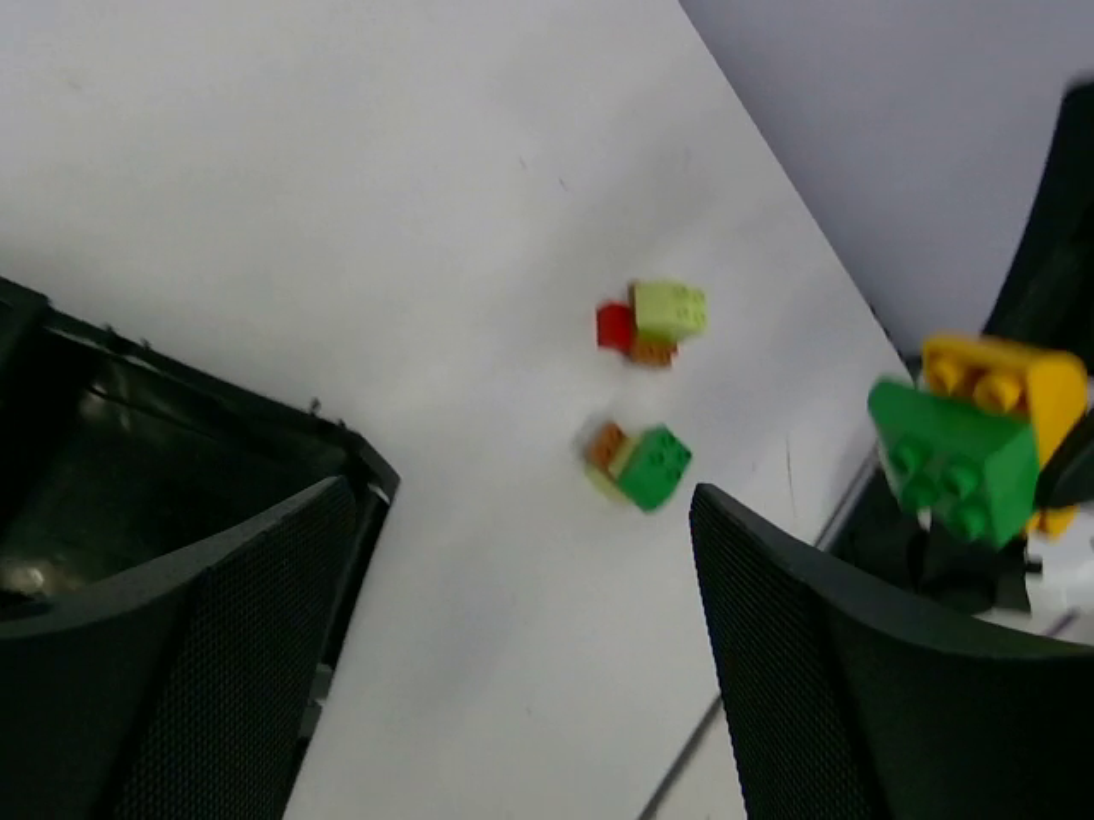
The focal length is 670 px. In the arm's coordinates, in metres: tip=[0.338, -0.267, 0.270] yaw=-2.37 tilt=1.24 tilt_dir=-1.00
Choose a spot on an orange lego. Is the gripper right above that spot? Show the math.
Orange lego: pixel (1009, 376)
Where the gripper would land: (300, 567)
Error right in the picture: about 0.116 m
Error up in the picture: about 0.034 m
Picture right, in the arm's axes = (cos(yaw), sin(yaw)) = (cos(-2.37), sin(-2.37)) = (-0.717, -0.697)
Picture up, in the arm's axes = (-sin(yaw), cos(yaw)) = (0.697, -0.717)
Move = error right * picture right + error up * picture up = 0.116 * (-0.717, -0.697) + 0.034 * (0.697, -0.717) = (-0.059, -0.105) m
Target = tip + move = (0.338, -0.267) + (-0.059, -0.105) = (0.279, -0.372) m
Length of the move = sqrt((-0.059)^2 + (-0.105)^2) = 0.120 m
Lined up (within 0.02 m)? 0.120 >= 0.02, so no
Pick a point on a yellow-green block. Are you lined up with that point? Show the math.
Yellow-green block: pixel (670, 308)
Where the gripper would land: (300, 567)
Error right in the picture: about 0.211 m
Error up in the picture: about 0.180 m
Picture right, in the arm's axes = (cos(yaw), sin(yaw)) = (cos(-2.37), sin(-2.37)) = (-0.717, -0.697)
Picture up, in the arm's axes = (-sin(yaw), cos(yaw)) = (0.697, -0.717)
Move = error right * picture right + error up * picture up = 0.211 * (-0.717, -0.697) + 0.180 * (0.697, -0.717) = (-0.026, -0.276) m
Target = tip + move = (0.338, -0.267) + (-0.026, -0.276) = (0.312, -0.543) m
Length of the move = sqrt((-0.026)^2 + (-0.276)^2) = 0.277 m
Lined up (within 0.02 m)? 0.277 >= 0.02, so no
